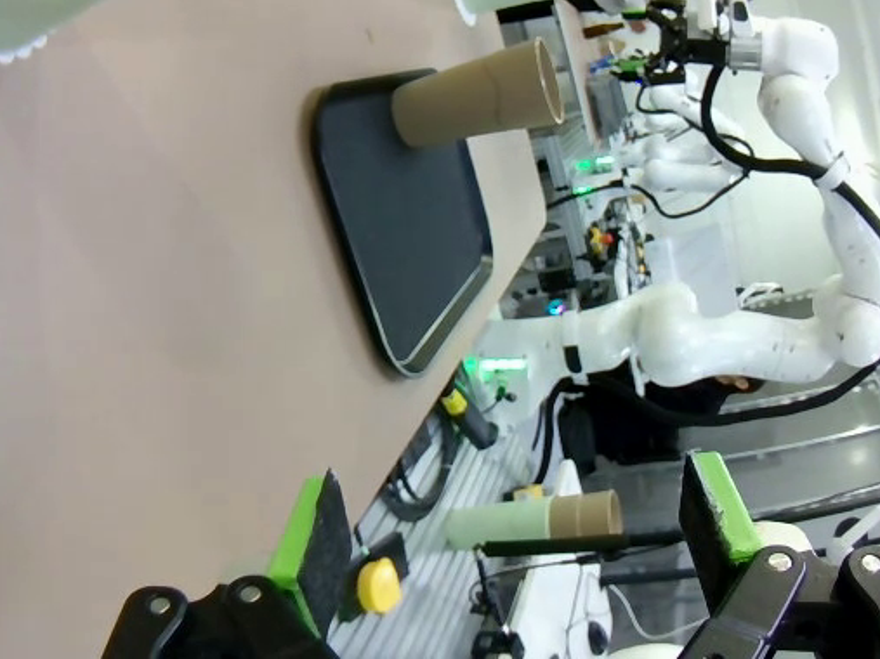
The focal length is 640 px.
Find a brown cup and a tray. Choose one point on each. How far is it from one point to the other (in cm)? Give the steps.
Brown cup: at (479, 94), depth ≈ 58.0 cm
Tray: at (401, 226), depth ≈ 59.9 cm
Difference across the image ≈ 14.3 cm
Depth difference = 59.9 - 58.0 = 1.9 cm
Distance = sqrt(difference across the image^2 + depth difference^2) = sqrt(14.3^2 + 1.9^2) = 14.4 cm
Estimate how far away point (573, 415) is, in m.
2.555
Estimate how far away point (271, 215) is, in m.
0.416
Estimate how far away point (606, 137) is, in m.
2.570
